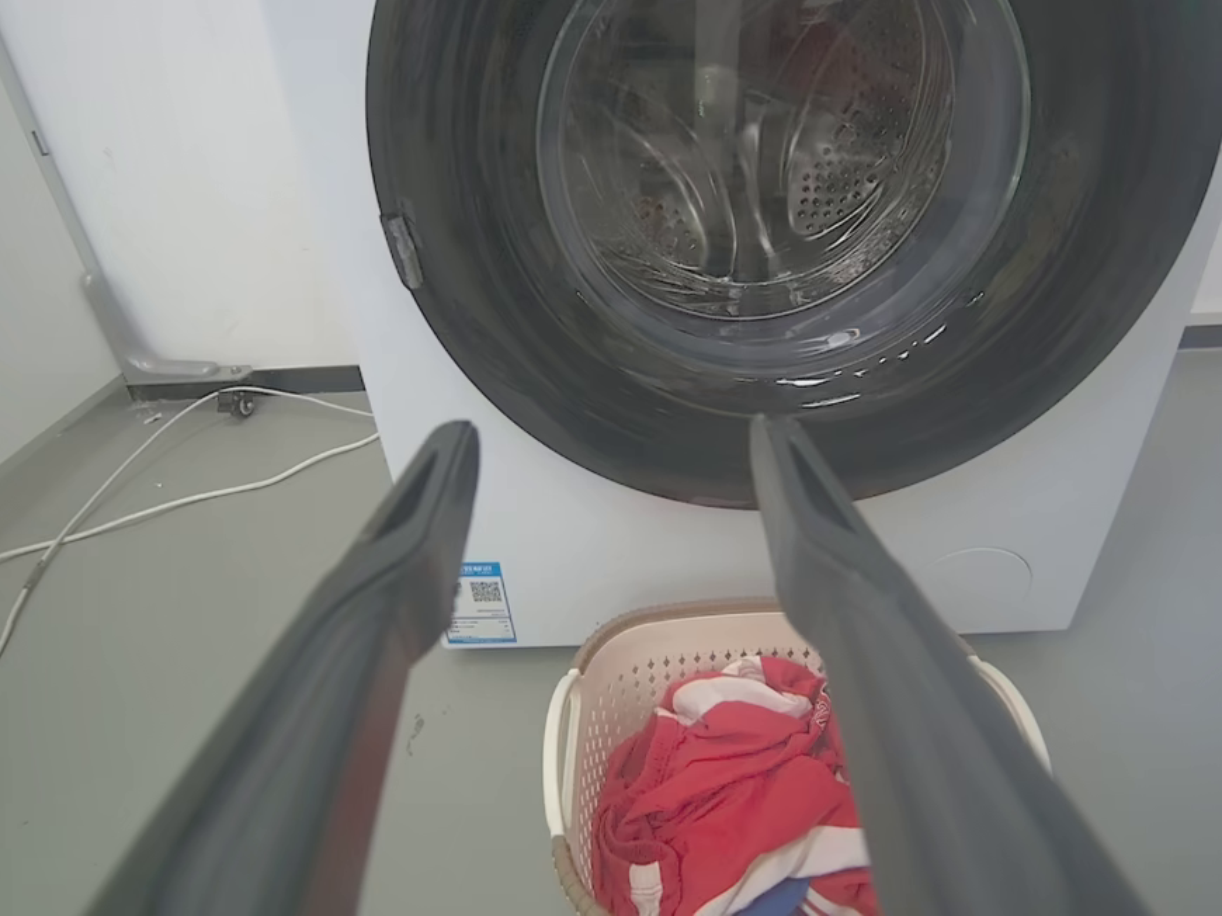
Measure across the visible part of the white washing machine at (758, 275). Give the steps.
Actual span ≈ 59.0 cm
Opposite edges: (344, 275), (1198, 275)
Span in pixels = 1198 − 344 = 854 px
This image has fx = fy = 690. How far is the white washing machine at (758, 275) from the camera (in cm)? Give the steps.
Depth = focal length × actual span ÷ span in pixels = 690 × 59.0 ÷ 854 = 47.7 cm
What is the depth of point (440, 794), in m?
0.58
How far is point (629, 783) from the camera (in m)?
0.52
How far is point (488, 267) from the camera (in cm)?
44.6
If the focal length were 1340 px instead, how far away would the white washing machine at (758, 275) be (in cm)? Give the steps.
Depth = focal length × actual span ÷ span in pixels = 1340 × 59.0 ÷ 854 = 92.6 cm
